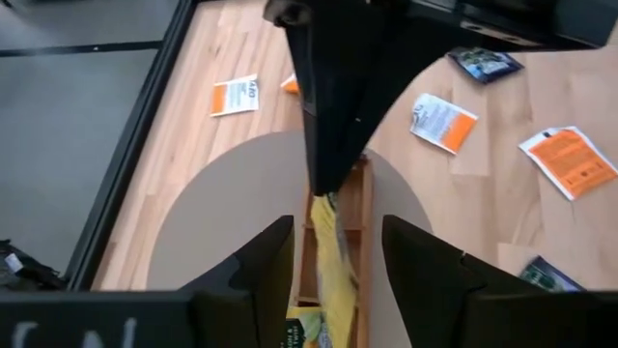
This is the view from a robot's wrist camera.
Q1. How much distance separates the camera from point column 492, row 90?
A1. 41.5 centimetres

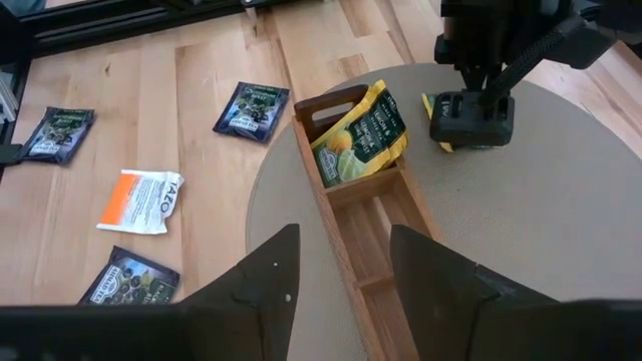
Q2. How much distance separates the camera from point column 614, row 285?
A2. 25.9 centimetres

